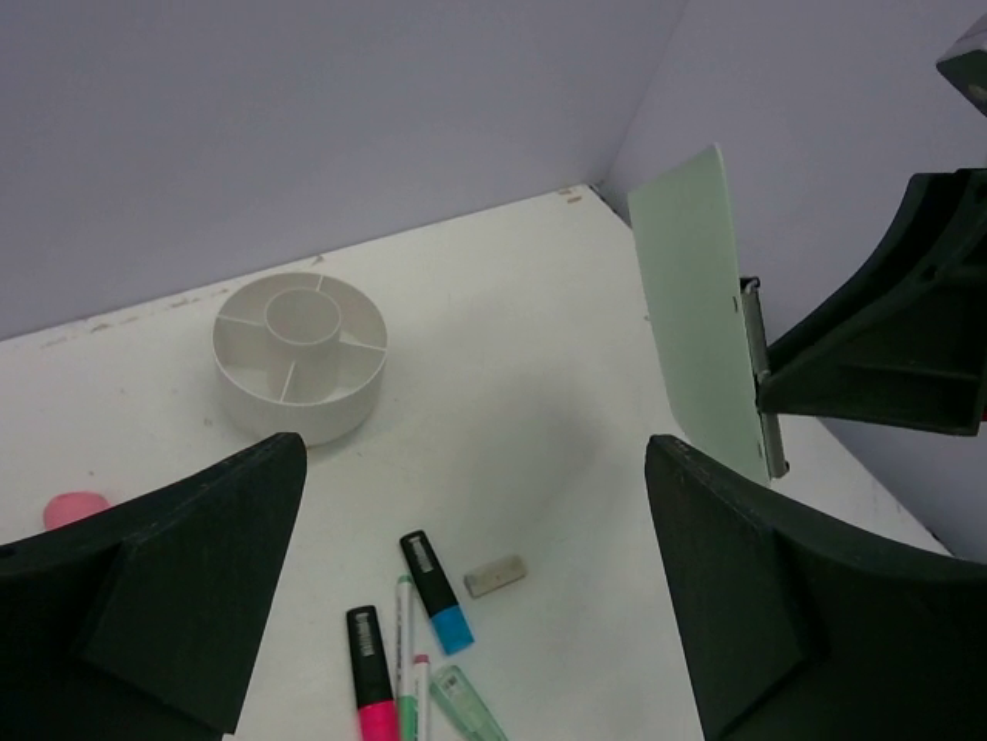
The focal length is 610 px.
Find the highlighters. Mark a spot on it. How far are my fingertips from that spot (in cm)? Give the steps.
Where the fingertips would meet: pixel (474, 444), depth ≈ 14.9 cm
Highlighters: pixel (437, 592), depth ≈ 49.8 cm
Forward = object depth - fingertip depth = 49.8 - 14.9 = 34.9 cm
Right of the fingertips ≈ -4.4 cm
Down from the fingertips ≈ 16.0 cm
Straight-line distance = √(forward² + right² + down²) = √(34.9² + (-4.4)² + 16.0²) = 38.6 cm
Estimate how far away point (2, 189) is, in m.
0.45
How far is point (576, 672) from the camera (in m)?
0.50
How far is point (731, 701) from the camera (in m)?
0.10
